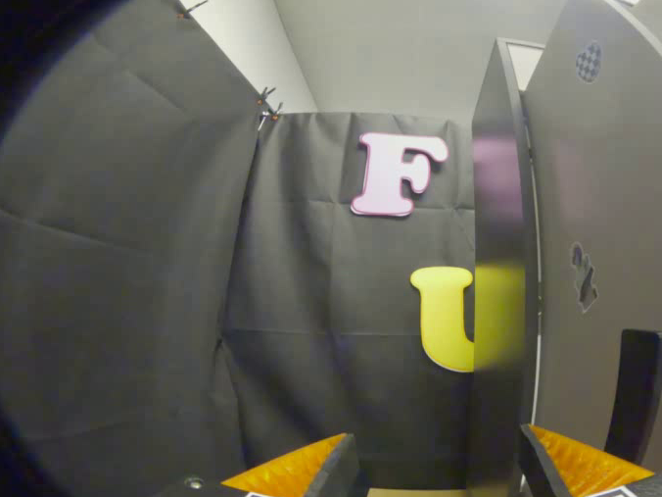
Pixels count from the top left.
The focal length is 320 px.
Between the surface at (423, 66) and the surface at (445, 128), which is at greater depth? surface at (423, 66)
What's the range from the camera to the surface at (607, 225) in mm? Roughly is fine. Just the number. 164
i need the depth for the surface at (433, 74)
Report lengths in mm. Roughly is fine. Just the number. 1994
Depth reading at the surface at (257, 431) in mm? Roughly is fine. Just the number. 703
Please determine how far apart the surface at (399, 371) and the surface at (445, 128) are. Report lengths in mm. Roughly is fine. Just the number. 905
